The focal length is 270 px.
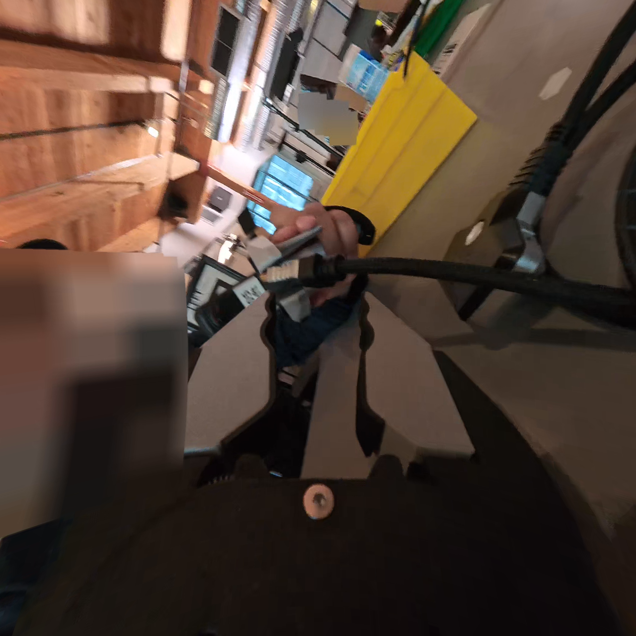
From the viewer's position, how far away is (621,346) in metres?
0.096

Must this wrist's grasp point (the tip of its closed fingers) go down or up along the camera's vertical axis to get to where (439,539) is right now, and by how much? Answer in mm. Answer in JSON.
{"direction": "down", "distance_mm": 52}

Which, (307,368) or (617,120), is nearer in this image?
(617,120)

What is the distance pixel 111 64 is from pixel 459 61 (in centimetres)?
377.2

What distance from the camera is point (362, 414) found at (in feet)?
0.231

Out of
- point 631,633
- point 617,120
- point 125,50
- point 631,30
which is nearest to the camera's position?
point 631,633

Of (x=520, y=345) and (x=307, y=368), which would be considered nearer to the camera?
(x=520, y=345)

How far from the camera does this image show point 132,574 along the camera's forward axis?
0.135 ft

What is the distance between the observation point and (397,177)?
349 millimetres

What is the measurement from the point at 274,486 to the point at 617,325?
133 mm

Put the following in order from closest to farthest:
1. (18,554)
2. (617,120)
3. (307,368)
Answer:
(617,120) → (18,554) → (307,368)

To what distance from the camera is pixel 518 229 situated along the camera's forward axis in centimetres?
11.8

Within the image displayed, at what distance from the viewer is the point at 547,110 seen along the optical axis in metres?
0.196

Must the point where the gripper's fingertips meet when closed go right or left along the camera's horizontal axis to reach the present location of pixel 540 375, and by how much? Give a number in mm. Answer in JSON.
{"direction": "right", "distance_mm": 97}

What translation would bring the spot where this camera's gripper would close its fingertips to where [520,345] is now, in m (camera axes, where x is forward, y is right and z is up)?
(-0.022, 0.100, -0.027)

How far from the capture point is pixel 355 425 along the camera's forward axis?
0.235ft

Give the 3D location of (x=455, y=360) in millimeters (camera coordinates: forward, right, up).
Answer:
(164, 85, -26)

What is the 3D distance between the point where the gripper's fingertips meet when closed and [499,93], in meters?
0.319

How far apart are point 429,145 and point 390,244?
12.2 cm

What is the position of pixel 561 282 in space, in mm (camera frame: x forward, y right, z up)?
(93, 85, 12)

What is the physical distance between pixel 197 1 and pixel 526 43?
554.7 centimetres

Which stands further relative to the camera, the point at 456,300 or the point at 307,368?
the point at 307,368

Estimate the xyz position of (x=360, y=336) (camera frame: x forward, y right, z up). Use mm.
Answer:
(99, 16, -7)

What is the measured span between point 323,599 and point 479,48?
2.077 feet

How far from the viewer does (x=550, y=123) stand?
187 mm

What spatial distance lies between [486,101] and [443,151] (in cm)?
6.0

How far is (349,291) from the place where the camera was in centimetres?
38.2
